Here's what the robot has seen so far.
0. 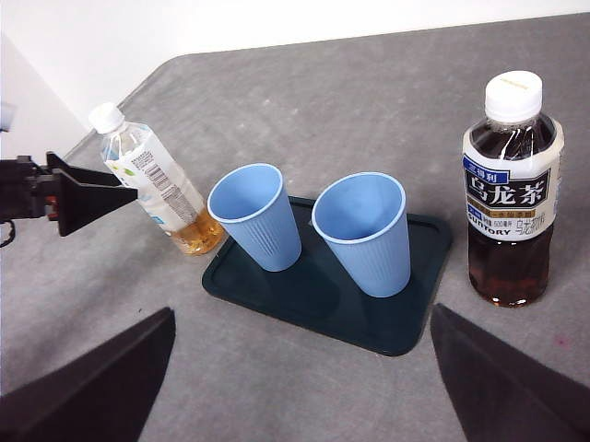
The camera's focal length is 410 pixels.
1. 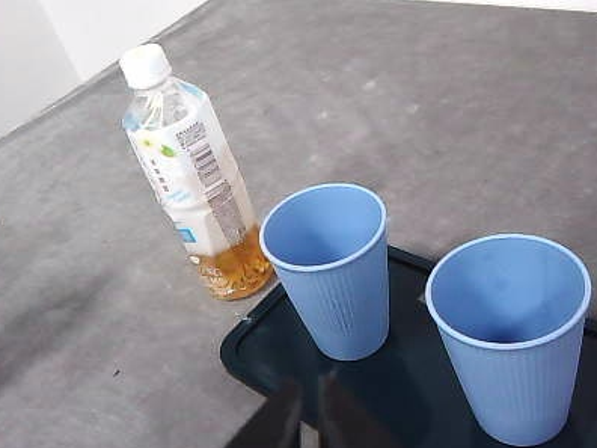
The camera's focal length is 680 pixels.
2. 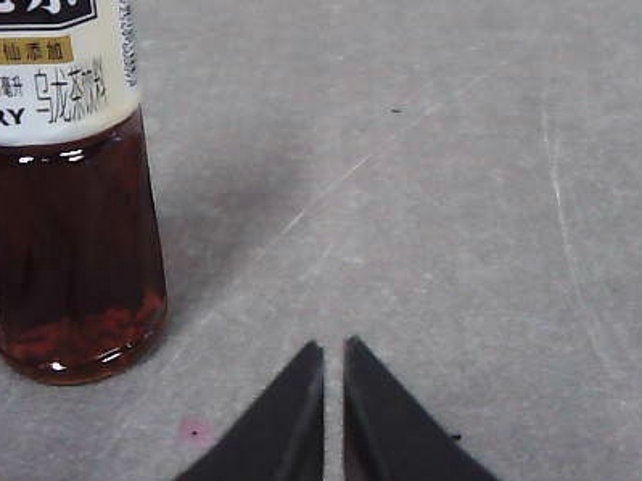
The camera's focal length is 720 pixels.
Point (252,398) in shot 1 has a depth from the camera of 48 centimeters.
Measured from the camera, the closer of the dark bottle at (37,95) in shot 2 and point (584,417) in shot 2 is the dark bottle at (37,95) in shot 2.
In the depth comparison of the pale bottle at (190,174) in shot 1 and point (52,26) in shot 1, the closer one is the pale bottle at (190,174) in shot 1.
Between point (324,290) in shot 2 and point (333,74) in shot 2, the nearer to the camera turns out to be point (324,290) in shot 2.
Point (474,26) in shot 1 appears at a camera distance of 80 centimeters.
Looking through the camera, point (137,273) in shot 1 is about 62 centimeters away.
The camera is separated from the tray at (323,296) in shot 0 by 44 centimeters.
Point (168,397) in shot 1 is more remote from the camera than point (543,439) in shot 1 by 11 centimeters.
